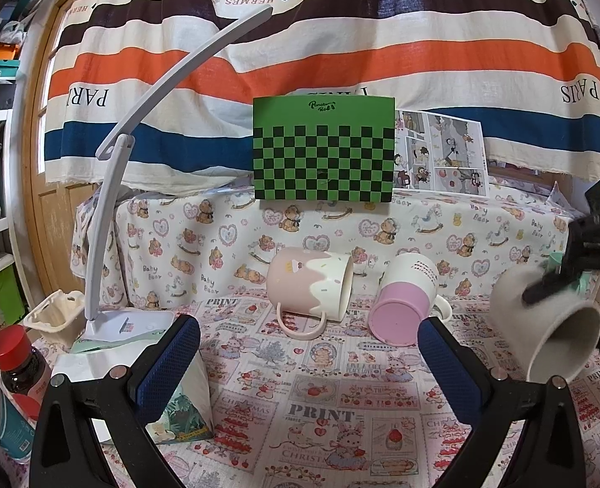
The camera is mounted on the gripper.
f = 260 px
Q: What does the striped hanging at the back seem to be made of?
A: Fabric
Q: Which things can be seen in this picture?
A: There are mugs, a green and black checkered box, a lamp-like white arm, a bottle with a red cap, a striped cloth and patterned table coverings.
Q: What's the camera depth reading for the white-and-pink mug seen at <404, 298>?
A: 23.7 centimeters
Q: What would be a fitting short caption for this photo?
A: Mugs lying on a patterned tablecloth
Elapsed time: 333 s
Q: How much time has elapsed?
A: 333 seconds
Q: Compute the depth of the spot at pixel <121, 322> in camera coordinates.
A: 25.3 centimeters
